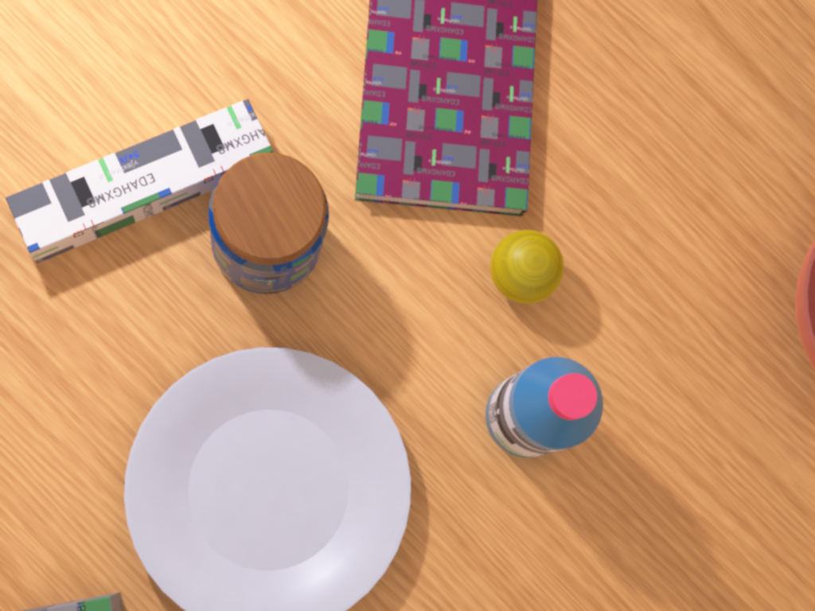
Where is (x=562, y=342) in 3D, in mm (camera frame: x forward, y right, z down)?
(992, 122, 29)

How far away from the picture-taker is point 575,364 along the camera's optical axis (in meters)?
0.880

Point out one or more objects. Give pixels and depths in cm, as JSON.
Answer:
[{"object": "plate", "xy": [267, 485], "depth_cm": 93.9}, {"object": "bottle", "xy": [544, 408], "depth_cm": 85.4}]

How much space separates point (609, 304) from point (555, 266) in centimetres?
7.8

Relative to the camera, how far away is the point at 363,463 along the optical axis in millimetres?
946

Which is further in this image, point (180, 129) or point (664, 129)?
point (664, 129)

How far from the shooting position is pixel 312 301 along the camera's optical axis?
97.2 centimetres

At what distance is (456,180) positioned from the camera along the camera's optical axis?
984 mm

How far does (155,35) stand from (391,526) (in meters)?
0.424

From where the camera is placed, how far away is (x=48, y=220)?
3.016ft

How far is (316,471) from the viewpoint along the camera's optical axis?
945mm

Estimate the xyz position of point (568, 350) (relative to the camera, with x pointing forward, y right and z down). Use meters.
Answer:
(0.992, 0.127, 0.035)

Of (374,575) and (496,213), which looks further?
(496,213)

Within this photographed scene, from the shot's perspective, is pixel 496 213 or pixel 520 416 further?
pixel 496 213

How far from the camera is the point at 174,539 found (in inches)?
36.08

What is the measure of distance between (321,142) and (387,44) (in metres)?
0.093

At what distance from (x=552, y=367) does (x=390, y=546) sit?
18.3 centimetres

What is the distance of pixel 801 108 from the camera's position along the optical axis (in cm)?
105.5
